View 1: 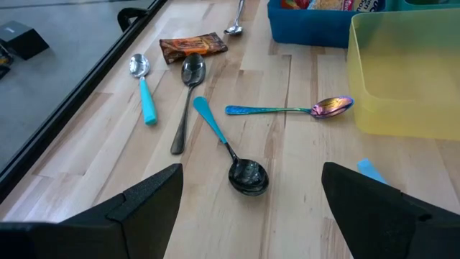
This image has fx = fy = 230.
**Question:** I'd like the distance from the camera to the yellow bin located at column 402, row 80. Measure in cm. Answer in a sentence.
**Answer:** From the viewpoint of this photo, the yellow bin located at column 402, row 80 is 34.0 cm away.

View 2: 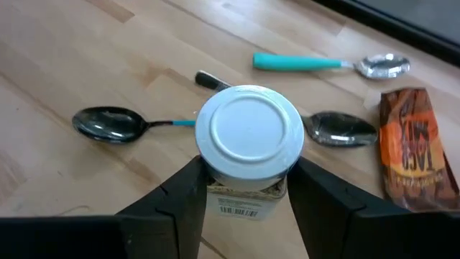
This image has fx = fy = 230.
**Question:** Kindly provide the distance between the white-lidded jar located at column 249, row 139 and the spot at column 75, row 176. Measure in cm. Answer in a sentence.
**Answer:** The white-lidded jar located at column 249, row 139 and the spot at column 75, row 176 sit about 20.7 cm from each other.

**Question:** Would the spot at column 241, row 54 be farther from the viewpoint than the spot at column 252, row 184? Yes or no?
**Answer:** Yes.

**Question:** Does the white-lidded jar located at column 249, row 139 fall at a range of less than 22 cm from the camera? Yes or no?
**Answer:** Yes.

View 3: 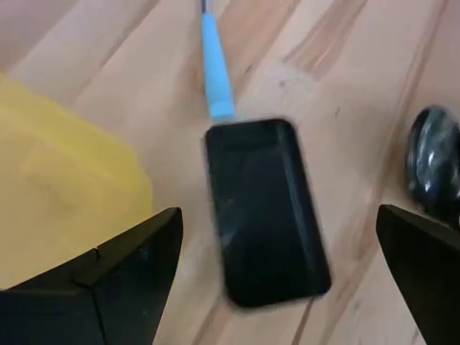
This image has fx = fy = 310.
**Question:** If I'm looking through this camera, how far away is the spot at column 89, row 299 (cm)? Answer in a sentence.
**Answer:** The camera depth at the spot at column 89, row 299 is 6.1 cm.

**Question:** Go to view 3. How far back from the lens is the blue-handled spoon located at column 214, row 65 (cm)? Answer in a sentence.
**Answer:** The depth of the blue-handled spoon located at column 214, row 65 is 19.2 cm.

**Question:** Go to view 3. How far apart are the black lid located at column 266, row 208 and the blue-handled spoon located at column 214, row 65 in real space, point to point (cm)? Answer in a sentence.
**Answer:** The black lid located at column 266, row 208 and the blue-handled spoon located at column 214, row 65 sit about 12.7 cm from each other.

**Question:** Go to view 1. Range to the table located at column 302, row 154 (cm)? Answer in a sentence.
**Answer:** From where the picture was taken, the table located at column 302, row 154 is about 28.8 cm away.

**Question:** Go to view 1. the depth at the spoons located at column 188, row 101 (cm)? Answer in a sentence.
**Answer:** From the lens, the spoons located at column 188, row 101 are about 37.7 cm away.

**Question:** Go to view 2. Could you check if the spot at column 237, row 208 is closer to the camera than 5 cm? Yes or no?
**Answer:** No.

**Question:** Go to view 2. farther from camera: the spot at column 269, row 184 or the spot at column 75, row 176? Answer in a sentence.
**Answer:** When the spot at column 269, row 184 and the spot at column 75, row 176 are compared by camera distance, the farther is the spot at column 75, row 176.

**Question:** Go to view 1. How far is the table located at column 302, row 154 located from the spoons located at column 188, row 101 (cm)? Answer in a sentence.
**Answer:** Going straight from the table located at column 302, row 154 to the spoons located at column 188, row 101 covers 19.6 cm.

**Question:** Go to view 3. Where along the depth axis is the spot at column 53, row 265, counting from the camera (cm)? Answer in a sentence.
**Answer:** Looking through the camera, the spot at column 53, row 265 is about 16.7 cm away.

